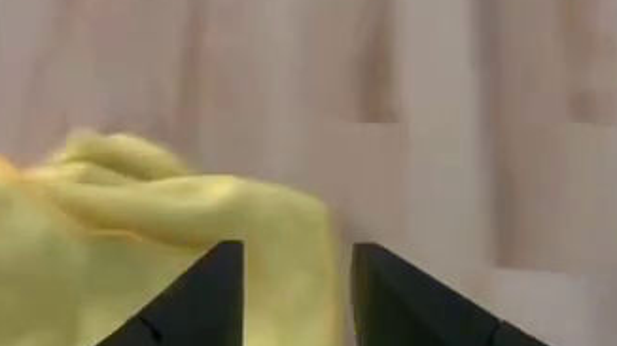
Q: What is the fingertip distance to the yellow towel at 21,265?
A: Around 4.5 in
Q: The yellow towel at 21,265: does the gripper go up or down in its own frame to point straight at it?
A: Down
